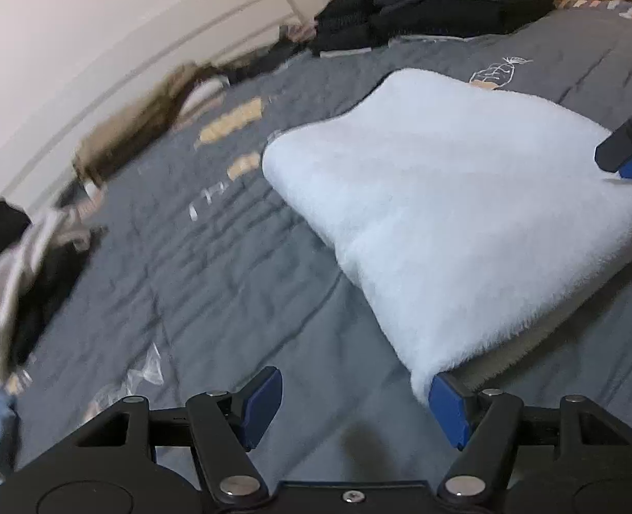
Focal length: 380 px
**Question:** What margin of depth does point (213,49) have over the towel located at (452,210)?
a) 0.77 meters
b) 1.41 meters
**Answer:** b

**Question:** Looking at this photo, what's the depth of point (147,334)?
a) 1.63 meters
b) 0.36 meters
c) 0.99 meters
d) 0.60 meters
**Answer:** b

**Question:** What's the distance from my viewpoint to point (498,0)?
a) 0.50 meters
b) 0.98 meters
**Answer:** a

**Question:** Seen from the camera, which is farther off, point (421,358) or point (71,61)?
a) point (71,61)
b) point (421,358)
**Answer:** a

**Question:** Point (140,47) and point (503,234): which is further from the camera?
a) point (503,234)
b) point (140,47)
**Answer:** b

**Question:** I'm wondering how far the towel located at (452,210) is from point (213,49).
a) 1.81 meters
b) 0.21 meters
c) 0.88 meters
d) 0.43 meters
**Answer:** a

